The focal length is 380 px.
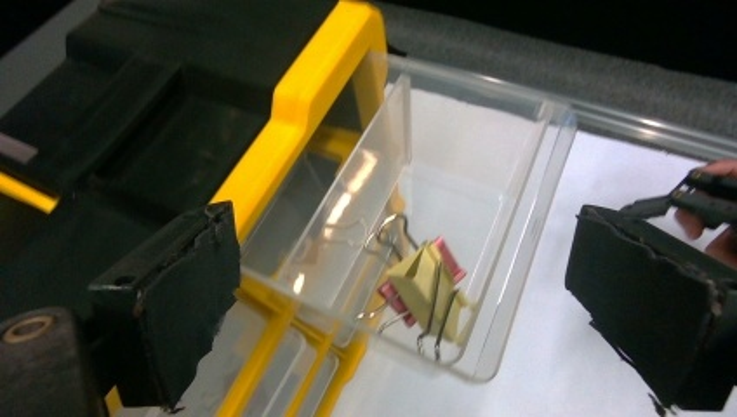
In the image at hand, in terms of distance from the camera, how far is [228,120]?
15.5cm

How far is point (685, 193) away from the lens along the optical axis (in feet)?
1.024

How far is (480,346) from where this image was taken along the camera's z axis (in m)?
0.119

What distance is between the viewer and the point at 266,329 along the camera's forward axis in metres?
0.204

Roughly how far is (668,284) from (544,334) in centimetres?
36.1

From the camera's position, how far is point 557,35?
1.264 m

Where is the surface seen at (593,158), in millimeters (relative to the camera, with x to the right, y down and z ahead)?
(281, -63, 469)

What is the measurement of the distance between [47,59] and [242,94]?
62.66 inches

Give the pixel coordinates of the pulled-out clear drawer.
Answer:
[513, 216]

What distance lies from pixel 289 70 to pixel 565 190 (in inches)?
15.97

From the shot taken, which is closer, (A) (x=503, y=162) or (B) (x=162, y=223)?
(B) (x=162, y=223)

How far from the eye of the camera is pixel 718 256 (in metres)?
0.331

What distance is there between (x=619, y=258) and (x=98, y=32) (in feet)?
0.792

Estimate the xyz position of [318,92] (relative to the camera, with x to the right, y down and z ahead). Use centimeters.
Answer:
(-2.0, -4.6, 15.0)

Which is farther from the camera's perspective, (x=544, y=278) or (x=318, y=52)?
(x=544, y=278)

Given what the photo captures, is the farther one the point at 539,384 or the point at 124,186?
the point at 539,384

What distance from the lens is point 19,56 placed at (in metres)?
1.207

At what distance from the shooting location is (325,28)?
6.48 inches
